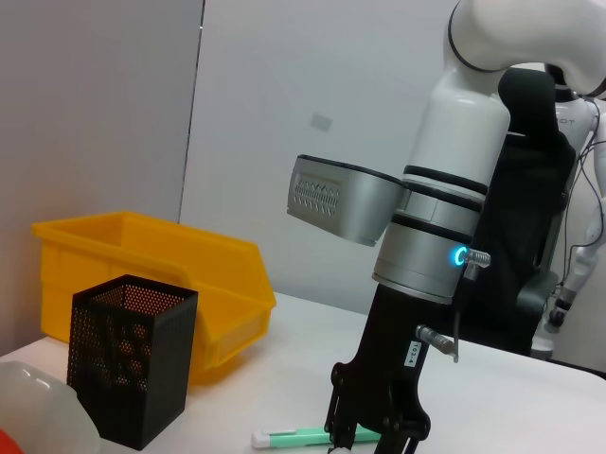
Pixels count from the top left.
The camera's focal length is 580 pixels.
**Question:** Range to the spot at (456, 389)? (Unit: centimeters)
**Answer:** The camera is 63.2 centimeters from the spot at (456, 389).

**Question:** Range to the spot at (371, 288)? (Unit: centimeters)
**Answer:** The camera is 86.8 centimeters from the spot at (371, 288).

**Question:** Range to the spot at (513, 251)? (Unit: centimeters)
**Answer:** The camera is 166.9 centimeters from the spot at (513, 251).

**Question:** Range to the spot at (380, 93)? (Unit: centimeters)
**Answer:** The camera is 81.3 centimeters from the spot at (380, 93).

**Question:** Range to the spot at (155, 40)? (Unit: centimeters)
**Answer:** The camera is 73.5 centimeters from the spot at (155, 40).

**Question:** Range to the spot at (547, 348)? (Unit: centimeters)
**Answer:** The camera is 228.9 centimeters from the spot at (547, 348).

